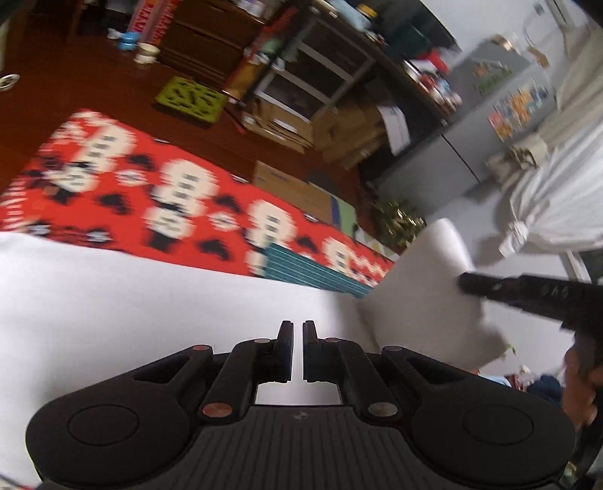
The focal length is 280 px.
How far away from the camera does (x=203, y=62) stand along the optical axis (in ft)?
3.918

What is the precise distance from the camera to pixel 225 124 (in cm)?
121.7

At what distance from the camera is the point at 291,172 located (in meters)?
1.344

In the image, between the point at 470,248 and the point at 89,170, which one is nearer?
the point at 89,170

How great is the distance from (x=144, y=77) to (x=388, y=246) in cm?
164.6

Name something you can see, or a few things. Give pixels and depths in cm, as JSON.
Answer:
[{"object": "red patterned blanket", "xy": [169, 181], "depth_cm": 30.4}, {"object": "white garment", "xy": [132, 301], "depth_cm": 20.5}, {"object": "grey fridge", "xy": [501, 112], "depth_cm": 109.7}]

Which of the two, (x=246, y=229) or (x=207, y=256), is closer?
(x=207, y=256)

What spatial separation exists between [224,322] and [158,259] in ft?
0.308

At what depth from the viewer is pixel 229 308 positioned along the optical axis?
10.48 inches

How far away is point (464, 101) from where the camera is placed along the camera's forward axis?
3.940 feet

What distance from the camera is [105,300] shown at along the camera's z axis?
0.187m

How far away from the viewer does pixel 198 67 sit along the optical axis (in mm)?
1205

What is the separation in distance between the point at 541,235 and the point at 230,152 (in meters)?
1.616

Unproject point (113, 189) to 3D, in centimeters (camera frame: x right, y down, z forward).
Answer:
(-20.9, -8.0, 25.1)

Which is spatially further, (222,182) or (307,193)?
(307,193)

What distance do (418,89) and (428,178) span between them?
0.599 metres

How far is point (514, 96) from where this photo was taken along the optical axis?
3.236 feet

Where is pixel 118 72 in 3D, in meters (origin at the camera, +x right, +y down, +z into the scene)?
(-0.924, -0.954, 0.931)
